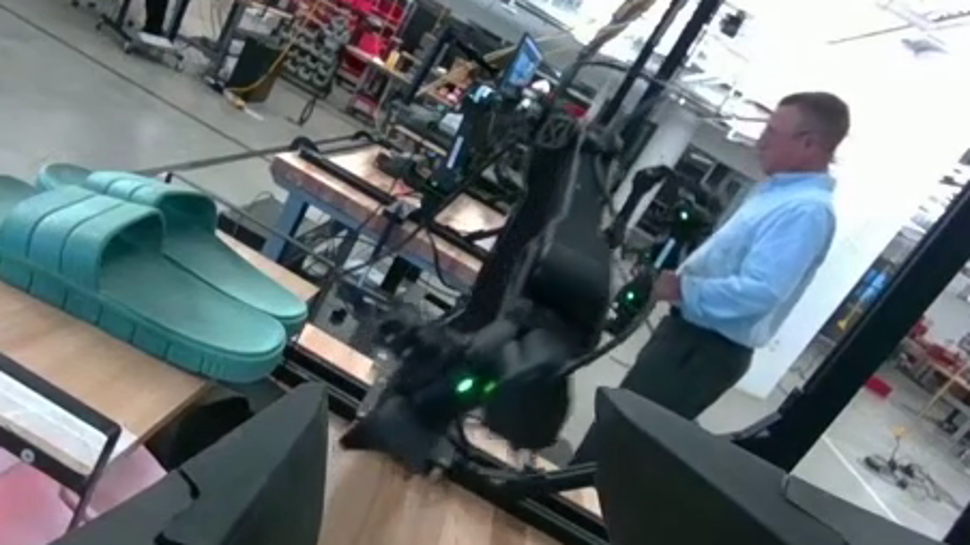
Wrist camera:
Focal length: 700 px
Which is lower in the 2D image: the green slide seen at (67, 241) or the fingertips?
the fingertips

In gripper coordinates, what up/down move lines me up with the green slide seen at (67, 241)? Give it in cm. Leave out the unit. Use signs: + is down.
6.7

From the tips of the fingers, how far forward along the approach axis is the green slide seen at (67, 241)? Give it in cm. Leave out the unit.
35.3

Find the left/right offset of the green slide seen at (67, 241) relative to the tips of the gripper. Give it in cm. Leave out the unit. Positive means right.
-24.1

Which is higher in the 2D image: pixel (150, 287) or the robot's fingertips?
pixel (150, 287)

